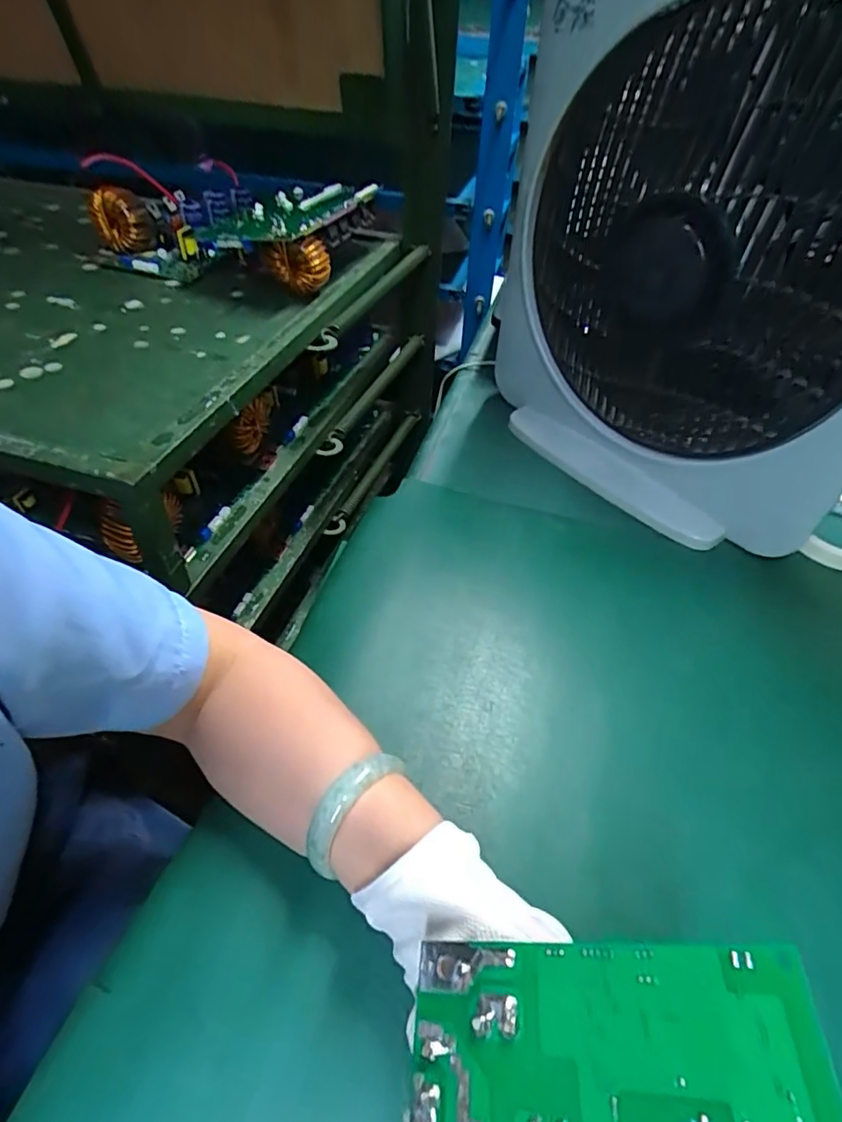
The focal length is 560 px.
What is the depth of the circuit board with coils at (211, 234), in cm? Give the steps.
Edge pixels: (80, 168), (376, 200)
True size ≈ 33.4 cm
Size in the image = √((376 − 80)² + (200 − 168)²) = 298 px
Depth = focal length × true size ÷ size in the image = 560 × 33.4 ÷ 298 = 62.8 cm
